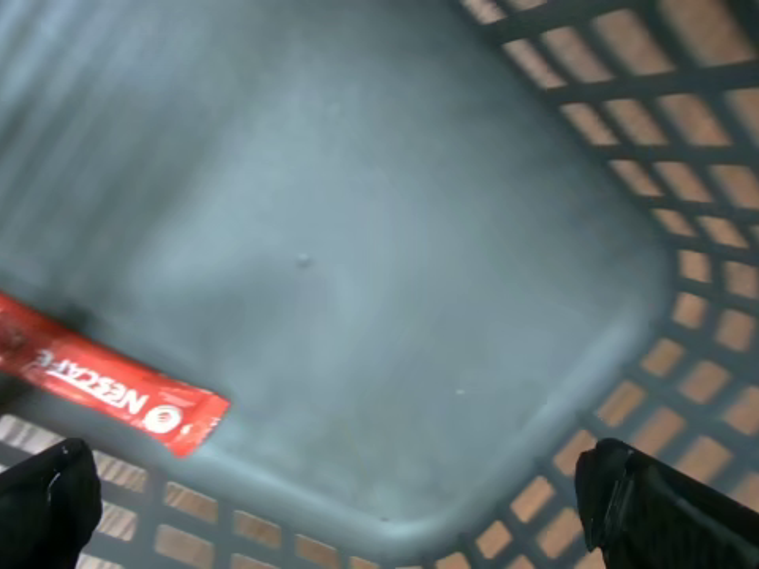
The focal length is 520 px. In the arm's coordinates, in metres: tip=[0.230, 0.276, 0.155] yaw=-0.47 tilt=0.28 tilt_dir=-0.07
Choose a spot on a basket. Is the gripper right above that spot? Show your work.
Basket: pixel (577, 150)
Going straight down, the gripper lands at: (263, 258)
Gap right in the picture ≈ 0.135 m
Gap up in the picture ≈ 0.045 m
Picture right, in the arm's axes = (cos(yaw), sin(yaw)) = (cos(-0.47), sin(-0.47)) = (0.892, -0.453)
Picture up, in the arm's axes = (-sin(yaw), cos(yaw)) = (0.453, 0.892)
Move = gap right * picture right + gap up * picture up = 0.135 * (0.892, -0.453) + 0.045 * (0.453, 0.892) = (0.141, -0.021) m
Goal = tip + move = (0.230, 0.276) + (0.141, -0.021) = (0.371, 0.255) m
Distance to move = sqrt(0.141^2 + (-0.021)^2) = 0.143 m
Lined up (within 0.02 m)? 0.143 >= 0.02, so no
